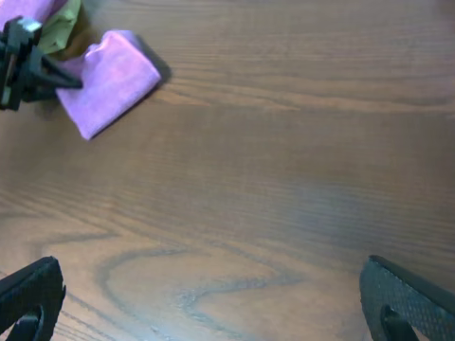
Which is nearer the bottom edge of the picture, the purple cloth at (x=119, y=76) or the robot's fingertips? the robot's fingertips
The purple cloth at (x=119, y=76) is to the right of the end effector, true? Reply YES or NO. NO
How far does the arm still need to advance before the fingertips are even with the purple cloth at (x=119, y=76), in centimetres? 35.4 centimetres
